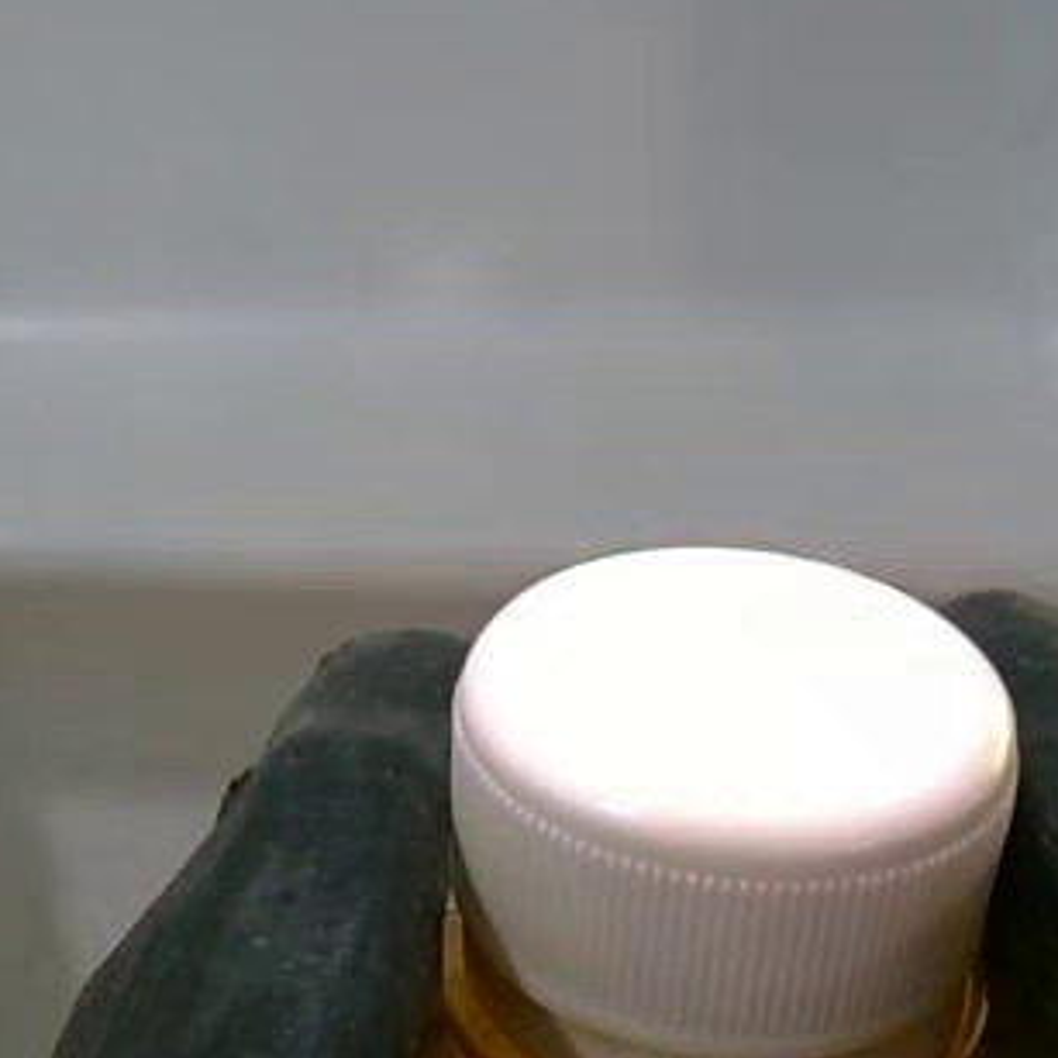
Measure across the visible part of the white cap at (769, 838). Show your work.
Physical span ~ 2.6 cm
Edges: (457, 825), (998, 849)
Span in the image = sqrt((998 - 457)**2 + (849 - 825)**2) = 542 px
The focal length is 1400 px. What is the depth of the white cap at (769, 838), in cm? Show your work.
Distance from the camera = focal length * physical span / span in the image = 1400 * 2.6 / 542 = 6.7 cm
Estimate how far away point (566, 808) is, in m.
0.063
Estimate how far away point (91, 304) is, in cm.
23.9
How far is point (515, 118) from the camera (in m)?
0.219
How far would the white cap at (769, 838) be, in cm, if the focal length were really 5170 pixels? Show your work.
Distance from the camera = focal length * physical span / span in the image = 5170 * 2.6 / 542 = 24.8 cm
